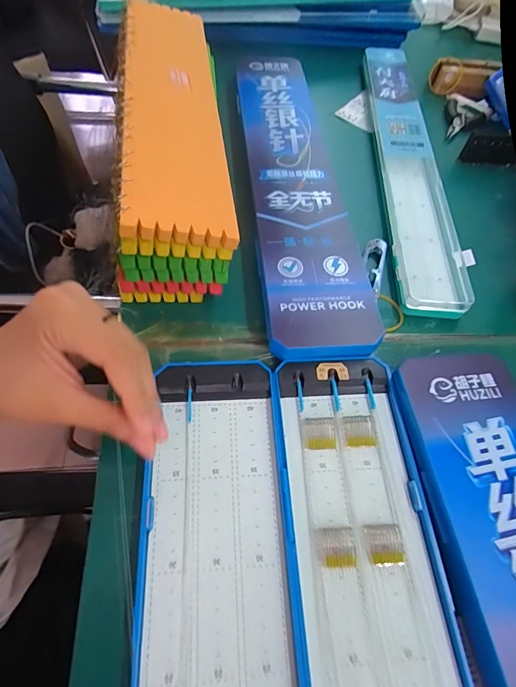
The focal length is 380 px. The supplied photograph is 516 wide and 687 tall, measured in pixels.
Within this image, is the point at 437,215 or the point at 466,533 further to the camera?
the point at 437,215

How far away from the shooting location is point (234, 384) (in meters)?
0.279

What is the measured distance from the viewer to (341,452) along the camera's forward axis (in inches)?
10.40

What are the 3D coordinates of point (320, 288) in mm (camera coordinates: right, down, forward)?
(50, -44, 308)

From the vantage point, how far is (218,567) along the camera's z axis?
223 millimetres

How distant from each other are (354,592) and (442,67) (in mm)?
643

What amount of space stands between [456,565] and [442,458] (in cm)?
6.1

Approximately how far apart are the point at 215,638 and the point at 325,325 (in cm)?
20.6

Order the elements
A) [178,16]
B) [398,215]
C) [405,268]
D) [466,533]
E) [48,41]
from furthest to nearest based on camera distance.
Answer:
[48,41] → [178,16] → [398,215] → [405,268] → [466,533]

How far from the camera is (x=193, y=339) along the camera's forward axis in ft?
0.991

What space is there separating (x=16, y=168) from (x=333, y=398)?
91.9cm

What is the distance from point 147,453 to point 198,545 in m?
0.065

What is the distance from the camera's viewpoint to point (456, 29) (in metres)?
0.665

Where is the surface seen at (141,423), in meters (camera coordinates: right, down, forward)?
(-0.064, 0.043, 0.209)

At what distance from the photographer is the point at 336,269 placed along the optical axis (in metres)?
0.320

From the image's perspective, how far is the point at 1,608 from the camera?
0.321 metres

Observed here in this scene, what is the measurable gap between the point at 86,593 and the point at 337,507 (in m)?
0.156

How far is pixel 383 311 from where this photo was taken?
333 millimetres

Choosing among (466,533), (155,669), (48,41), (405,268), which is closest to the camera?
(155,669)

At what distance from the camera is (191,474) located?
25.1cm

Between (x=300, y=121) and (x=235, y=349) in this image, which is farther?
(x=300, y=121)

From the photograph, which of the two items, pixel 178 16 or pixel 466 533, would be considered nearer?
pixel 466 533

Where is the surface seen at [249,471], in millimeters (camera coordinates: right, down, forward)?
(-6, 85, 255)
